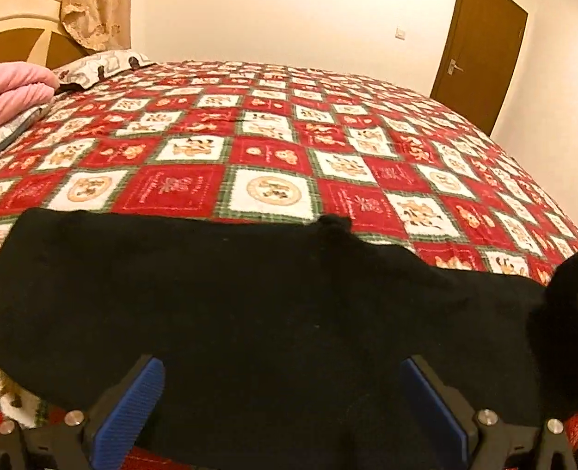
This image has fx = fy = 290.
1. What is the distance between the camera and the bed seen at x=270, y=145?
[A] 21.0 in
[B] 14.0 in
B
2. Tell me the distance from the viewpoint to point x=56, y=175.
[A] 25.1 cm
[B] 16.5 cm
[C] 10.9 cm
A
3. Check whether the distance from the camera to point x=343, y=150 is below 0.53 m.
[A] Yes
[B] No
A
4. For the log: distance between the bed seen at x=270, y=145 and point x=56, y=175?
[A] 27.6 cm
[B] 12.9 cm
A
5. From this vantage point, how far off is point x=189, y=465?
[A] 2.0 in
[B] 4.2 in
B
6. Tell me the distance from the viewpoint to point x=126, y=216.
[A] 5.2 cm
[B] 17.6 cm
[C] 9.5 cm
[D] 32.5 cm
B
